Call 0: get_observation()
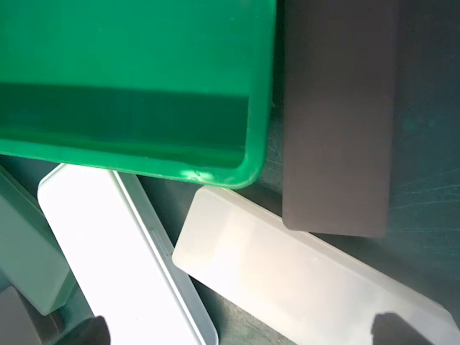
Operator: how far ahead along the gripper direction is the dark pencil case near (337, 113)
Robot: 4.5 in from the fingertips.
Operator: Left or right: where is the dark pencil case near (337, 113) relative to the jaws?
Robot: Right, I think.
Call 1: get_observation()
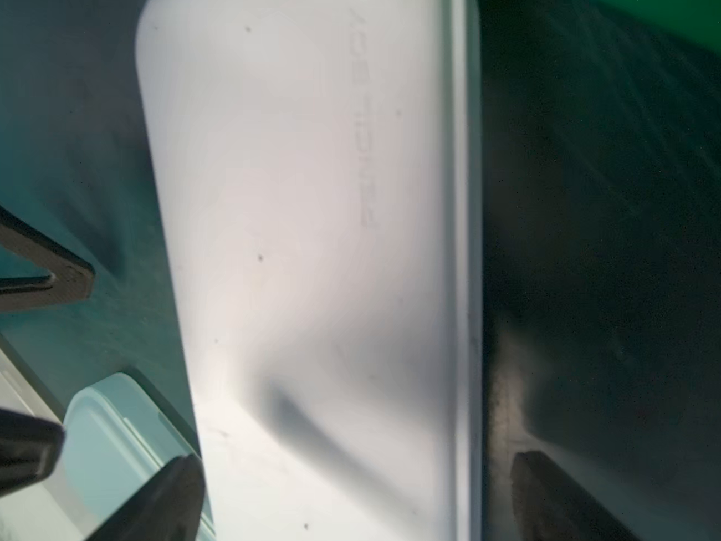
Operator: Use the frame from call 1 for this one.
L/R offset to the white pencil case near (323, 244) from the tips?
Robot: 0.3 in to the left or so.
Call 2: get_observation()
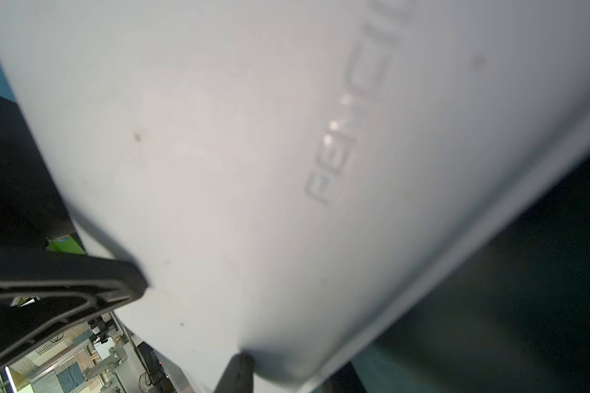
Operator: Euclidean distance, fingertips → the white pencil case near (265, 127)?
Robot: Approximately 3.1 in.
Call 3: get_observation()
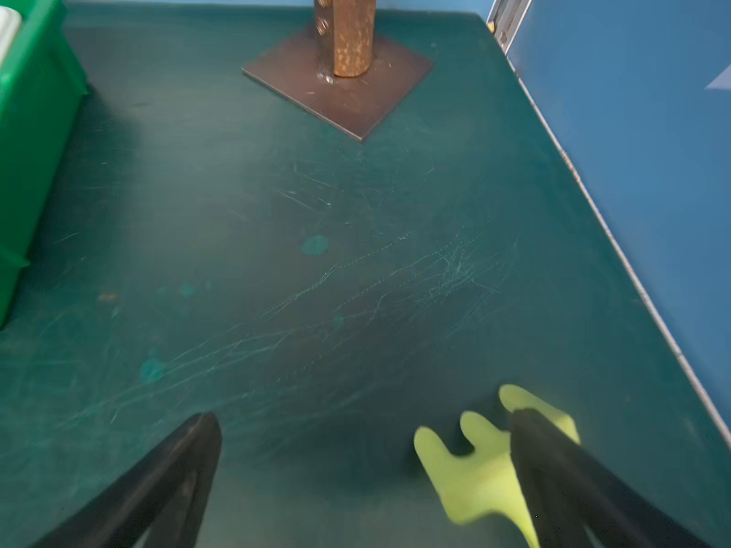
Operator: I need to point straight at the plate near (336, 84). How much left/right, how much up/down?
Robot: The offset is 0.9 in to the left and 3.9 in up.
